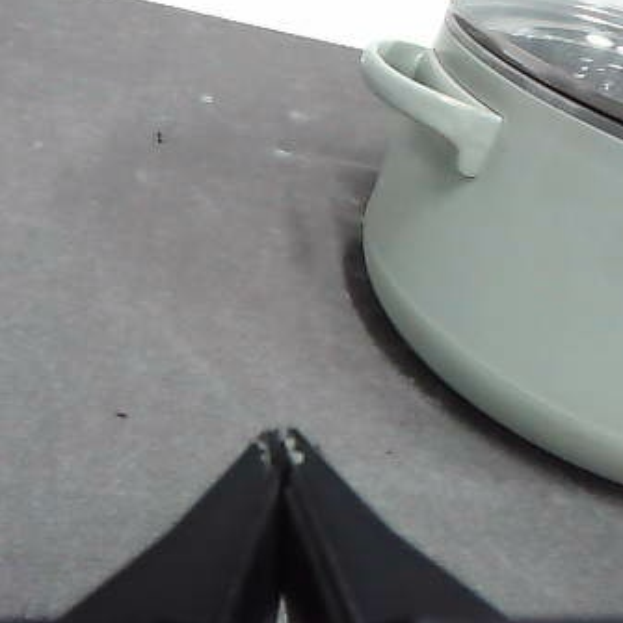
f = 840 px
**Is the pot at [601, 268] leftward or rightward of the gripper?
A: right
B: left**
A

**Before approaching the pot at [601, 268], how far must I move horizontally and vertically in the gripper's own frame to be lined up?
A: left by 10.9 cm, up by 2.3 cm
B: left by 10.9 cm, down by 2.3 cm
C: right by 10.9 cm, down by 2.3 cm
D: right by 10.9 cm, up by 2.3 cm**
C

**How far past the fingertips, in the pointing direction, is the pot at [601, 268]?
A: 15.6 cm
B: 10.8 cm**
A

